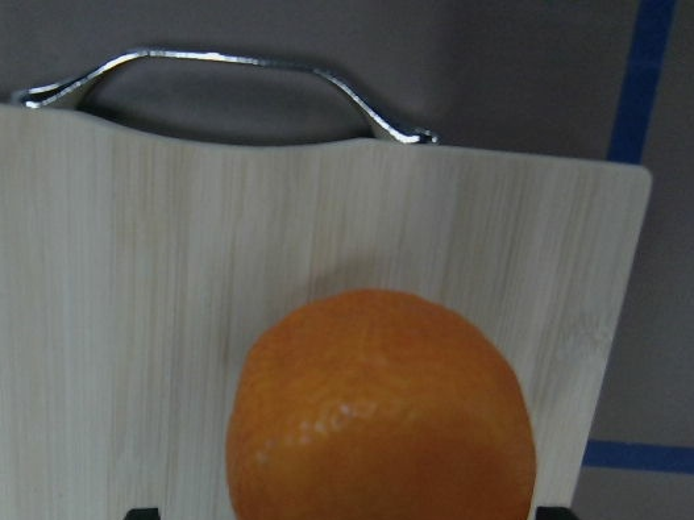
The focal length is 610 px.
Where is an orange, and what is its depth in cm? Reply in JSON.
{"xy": [382, 457], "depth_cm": 12.0}
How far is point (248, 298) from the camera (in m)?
0.18
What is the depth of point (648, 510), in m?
0.20
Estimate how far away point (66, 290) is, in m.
0.18
